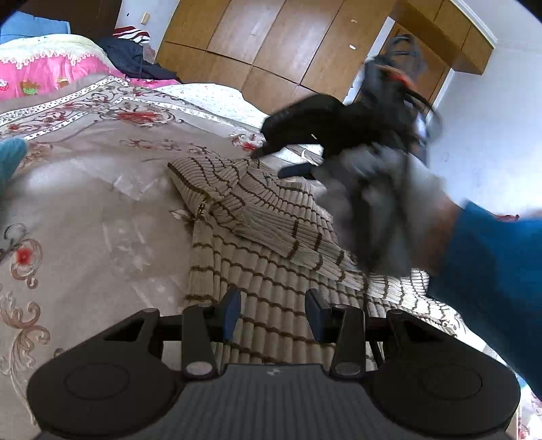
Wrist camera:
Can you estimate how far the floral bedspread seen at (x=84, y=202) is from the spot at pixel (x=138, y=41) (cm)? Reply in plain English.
A string stretched from the spot at pixel (x=138, y=41) to the floral bedspread seen at (x=84, y=202) would measure 141.2 centimetres.
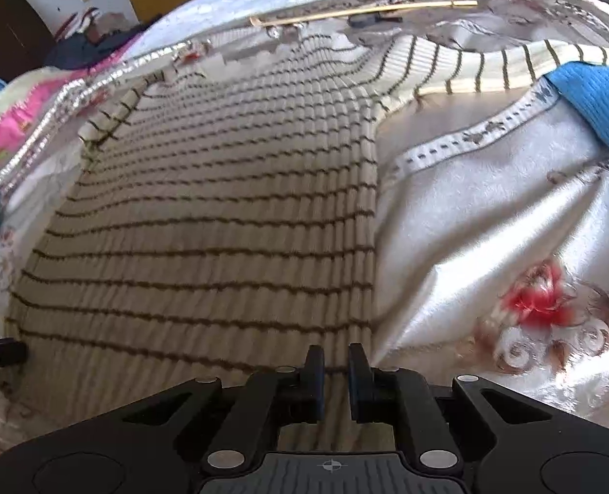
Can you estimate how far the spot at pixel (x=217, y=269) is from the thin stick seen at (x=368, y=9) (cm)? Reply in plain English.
A string stretched from the thin stick seen at (x=368, y=9) to the spot at pixel (x=217, y=269) would measure 61.2 centimetres.
